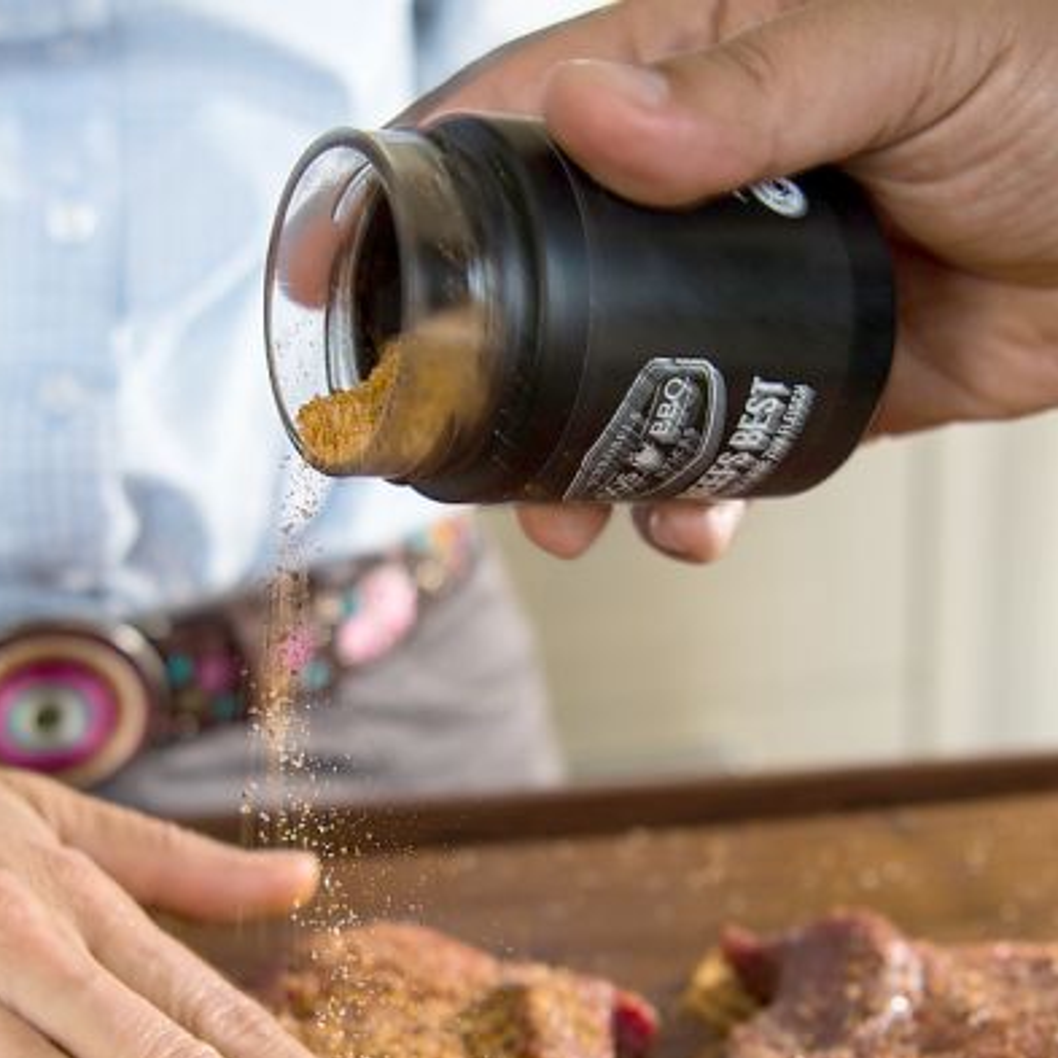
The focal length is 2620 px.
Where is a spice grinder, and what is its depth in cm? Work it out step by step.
Location: (569, 321)
Endpoints: (267, 294), (892, 354)
Apparent span = sqrt((892 - 267)**2 + (354 - 294)**2) = 628 px
Actual span ~ 12.8 cm
Distance = focal length * actual span / apparent span = 2620 * 12.8 / 628 = 53.4 cm
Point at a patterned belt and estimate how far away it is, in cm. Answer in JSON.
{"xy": [125, 668], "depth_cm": 73.6}
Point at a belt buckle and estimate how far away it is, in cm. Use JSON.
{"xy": [55, 701], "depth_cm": 73.6}
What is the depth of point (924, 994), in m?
0.677
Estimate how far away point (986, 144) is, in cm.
58.8
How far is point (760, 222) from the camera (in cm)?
54.3
